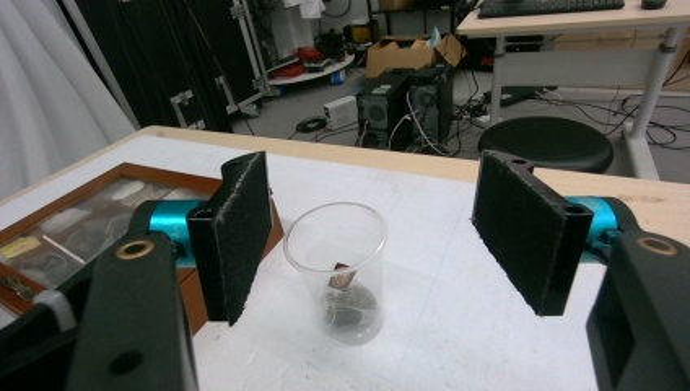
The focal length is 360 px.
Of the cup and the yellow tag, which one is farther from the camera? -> the yellow tag
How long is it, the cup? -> approx. 3.9 in
